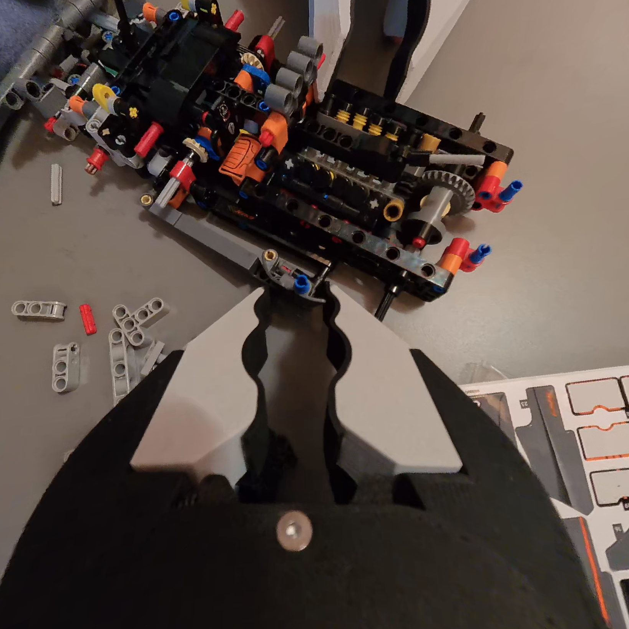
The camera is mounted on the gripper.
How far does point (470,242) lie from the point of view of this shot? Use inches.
roughly 6.4 inches
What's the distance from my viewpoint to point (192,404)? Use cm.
roughly 7.3 centimeters
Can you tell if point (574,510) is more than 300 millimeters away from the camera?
no
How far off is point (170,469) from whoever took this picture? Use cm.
roughly 6.0 centimeters
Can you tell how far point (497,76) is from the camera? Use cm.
roughly 18.1 centimeters
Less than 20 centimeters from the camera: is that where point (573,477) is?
yes
